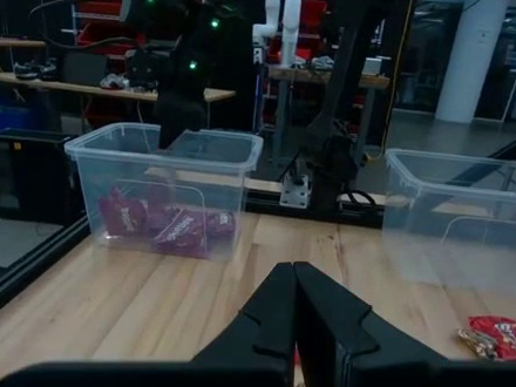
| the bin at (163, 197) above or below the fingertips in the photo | above |
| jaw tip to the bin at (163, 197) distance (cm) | 42.6 |
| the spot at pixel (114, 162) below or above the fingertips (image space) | above |
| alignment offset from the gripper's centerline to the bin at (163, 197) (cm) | left by 13.3, down by 9.8 |
